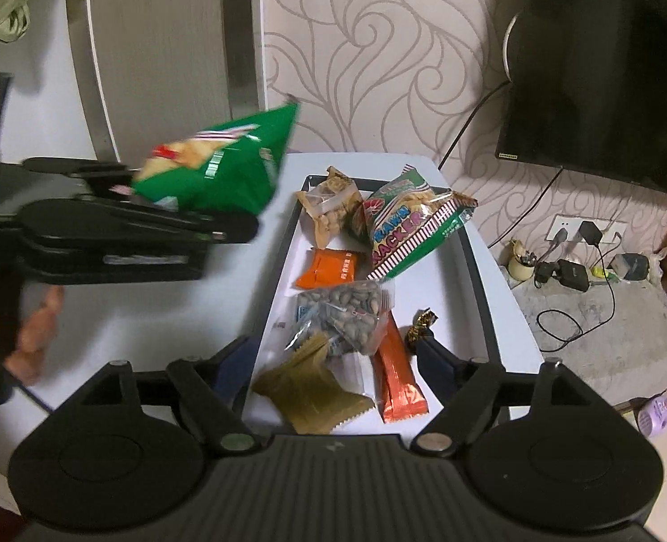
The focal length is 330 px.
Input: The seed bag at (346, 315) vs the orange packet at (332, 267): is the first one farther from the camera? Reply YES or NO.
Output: NO
